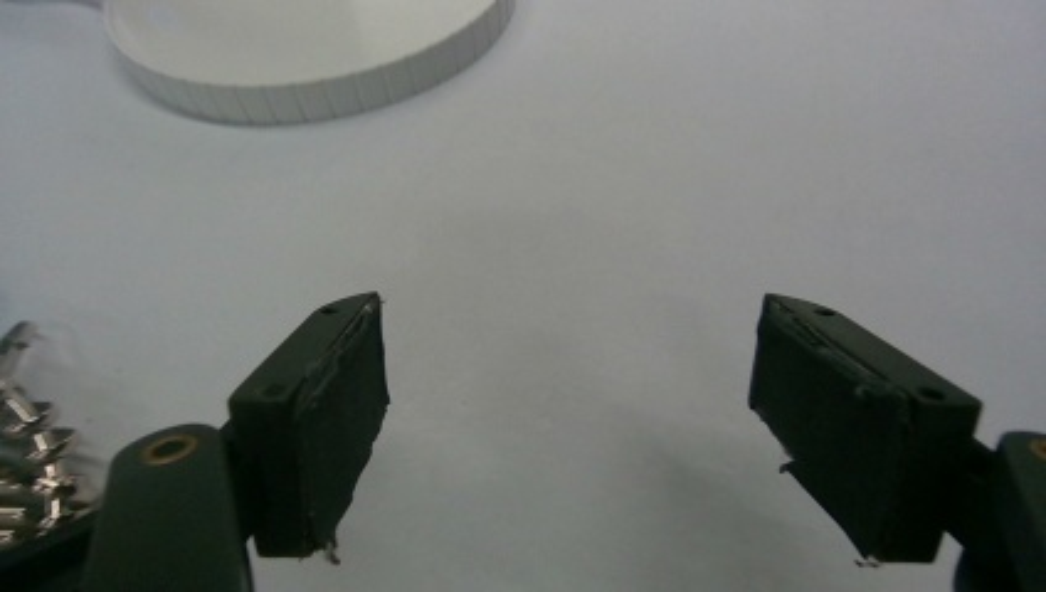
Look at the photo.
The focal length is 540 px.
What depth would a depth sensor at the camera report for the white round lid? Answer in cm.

19.4

